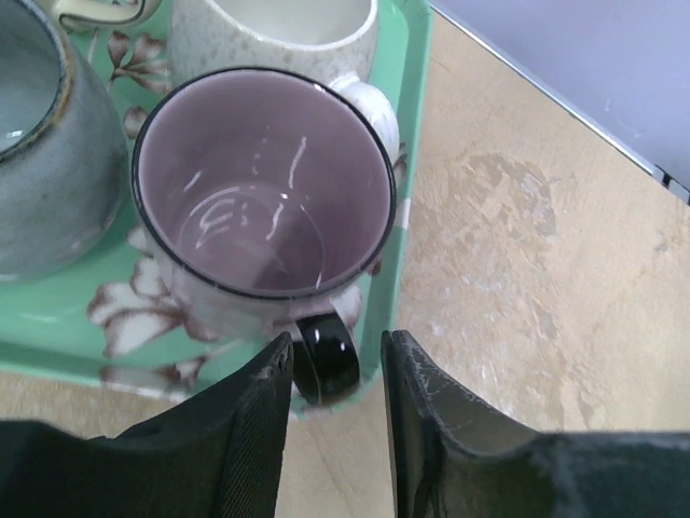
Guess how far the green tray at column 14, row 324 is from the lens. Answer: It's roughly 199 millimeters from the lens.
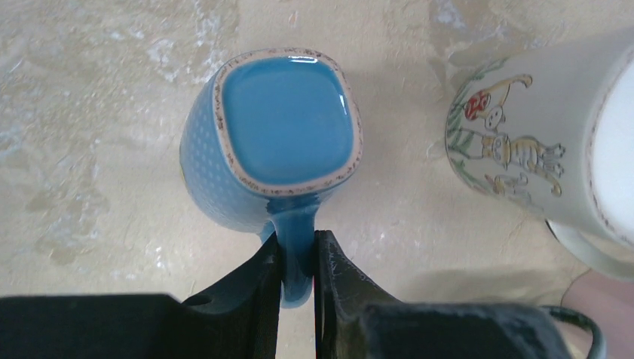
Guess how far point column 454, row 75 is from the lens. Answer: It's roughly 223 millimeters from the lens.
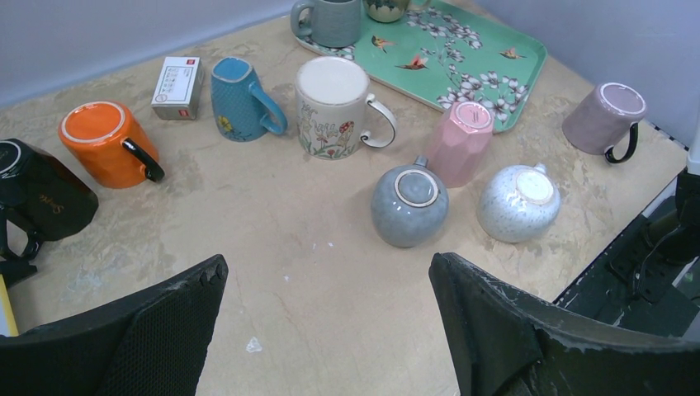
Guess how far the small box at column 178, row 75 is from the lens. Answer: It's roughly 553 millimeters from the lens.
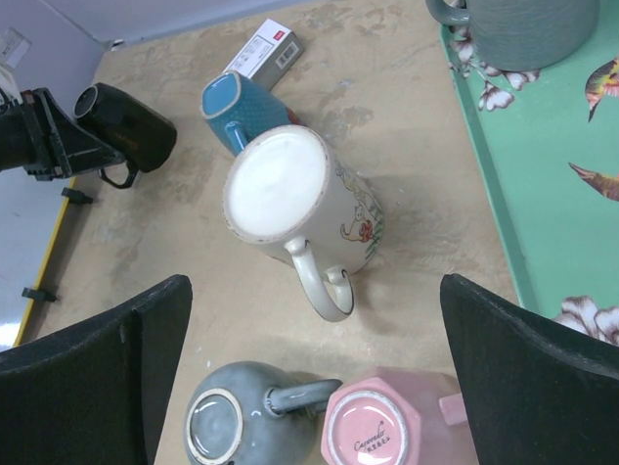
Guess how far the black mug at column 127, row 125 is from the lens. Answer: It's roughly 555 millimeters from the lens.
